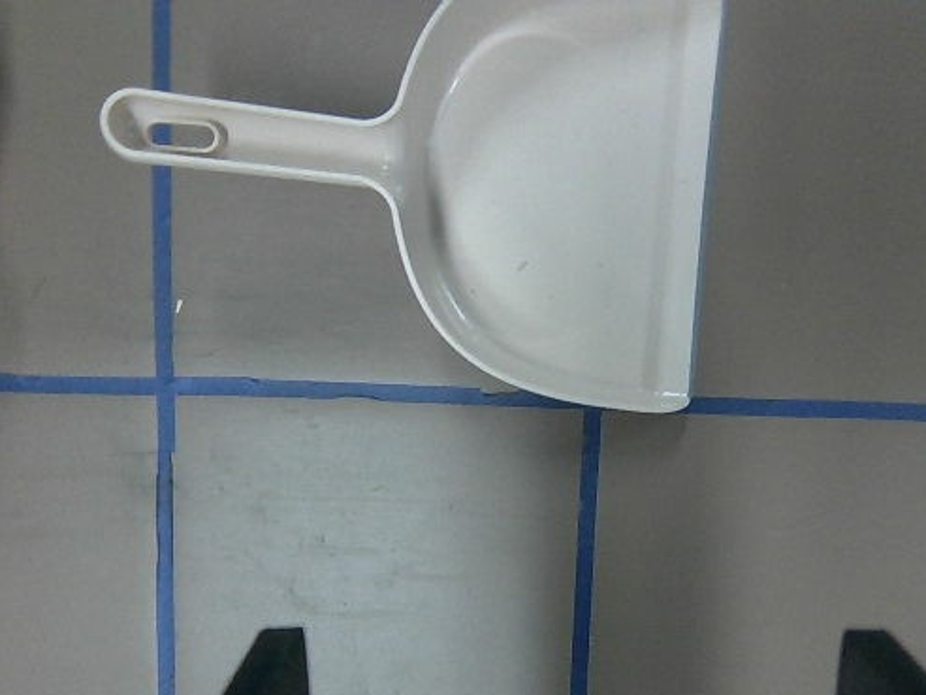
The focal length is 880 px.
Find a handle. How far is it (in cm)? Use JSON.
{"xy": [149, 127], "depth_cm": 45.3}
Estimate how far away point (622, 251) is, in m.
0.477
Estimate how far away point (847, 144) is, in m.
0.479
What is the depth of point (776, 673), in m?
0.512
